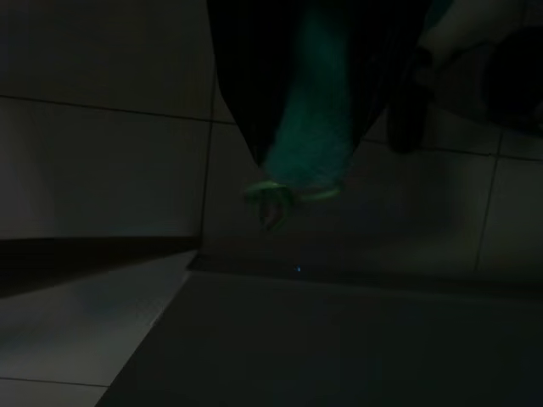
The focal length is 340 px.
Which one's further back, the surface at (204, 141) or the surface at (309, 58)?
The surface at (204, 141).

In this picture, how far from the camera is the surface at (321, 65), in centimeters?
About 6.4 cm.

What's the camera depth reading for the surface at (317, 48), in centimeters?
About 6.2 cm.

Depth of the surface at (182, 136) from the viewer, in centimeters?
About 65.3 cm.

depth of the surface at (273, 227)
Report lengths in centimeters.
About 69.3 cm.

